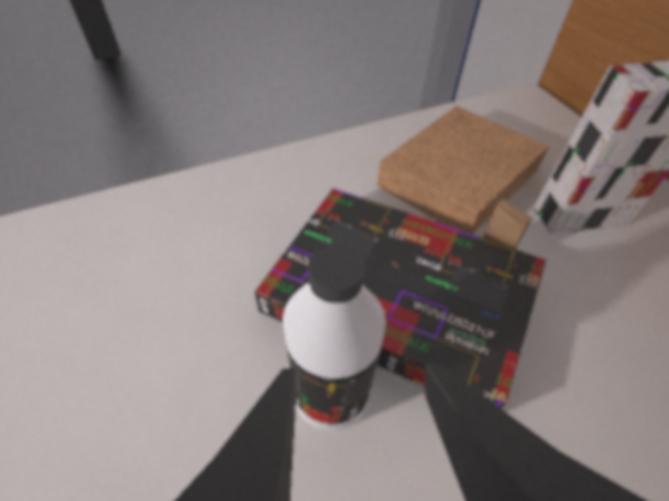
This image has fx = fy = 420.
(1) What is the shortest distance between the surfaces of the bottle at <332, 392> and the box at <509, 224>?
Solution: 7.7in
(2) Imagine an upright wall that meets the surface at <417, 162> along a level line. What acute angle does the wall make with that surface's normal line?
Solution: 0°
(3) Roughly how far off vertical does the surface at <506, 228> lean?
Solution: 0°
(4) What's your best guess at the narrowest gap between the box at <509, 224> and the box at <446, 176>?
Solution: 0.6in
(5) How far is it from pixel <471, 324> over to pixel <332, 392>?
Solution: 5.9in
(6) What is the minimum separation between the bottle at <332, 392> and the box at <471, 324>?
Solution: 0.4in
